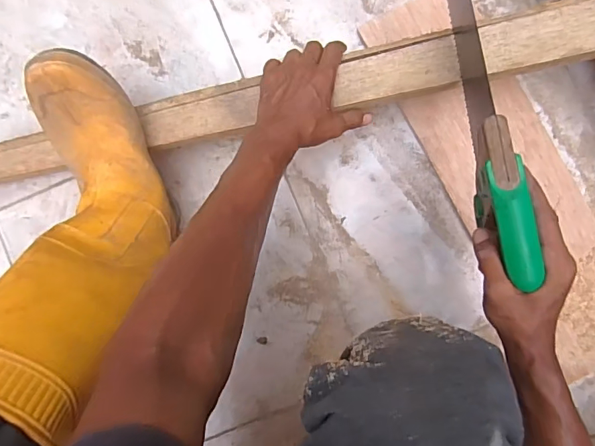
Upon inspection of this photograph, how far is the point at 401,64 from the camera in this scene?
1.516 ft

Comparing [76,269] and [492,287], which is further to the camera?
[76,269]

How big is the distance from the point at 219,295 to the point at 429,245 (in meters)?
0.35

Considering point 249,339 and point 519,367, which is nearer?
point 519,367

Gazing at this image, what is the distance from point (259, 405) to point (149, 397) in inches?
15.88

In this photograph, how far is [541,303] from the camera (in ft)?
1.17

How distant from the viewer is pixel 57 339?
0.34m

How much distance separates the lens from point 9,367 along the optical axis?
12.09 inches

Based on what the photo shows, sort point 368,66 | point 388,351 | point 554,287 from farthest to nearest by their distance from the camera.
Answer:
point 368,66 > point 554,287 > point 388,351

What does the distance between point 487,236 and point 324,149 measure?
27.9 centimetres

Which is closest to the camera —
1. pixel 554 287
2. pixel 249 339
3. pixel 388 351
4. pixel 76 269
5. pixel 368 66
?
pixel 388 351

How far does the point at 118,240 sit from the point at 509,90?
49.3cm

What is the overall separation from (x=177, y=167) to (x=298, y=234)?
0.614 ft

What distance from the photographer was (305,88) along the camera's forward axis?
451mm

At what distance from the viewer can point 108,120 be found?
0.49 metres

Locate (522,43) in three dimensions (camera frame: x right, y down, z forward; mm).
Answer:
(233, -185, 430)

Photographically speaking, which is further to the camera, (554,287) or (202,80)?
(202,80)

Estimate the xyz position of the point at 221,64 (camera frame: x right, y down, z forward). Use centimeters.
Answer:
(-10.0, -21.8, 61.8)

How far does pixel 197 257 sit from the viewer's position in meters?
0.34

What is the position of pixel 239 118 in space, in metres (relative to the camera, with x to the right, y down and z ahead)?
(-0.063, -0.122, 0.522)

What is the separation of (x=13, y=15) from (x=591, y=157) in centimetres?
81.7

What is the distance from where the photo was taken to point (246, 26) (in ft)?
2.00

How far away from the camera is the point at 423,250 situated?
602 millimetres
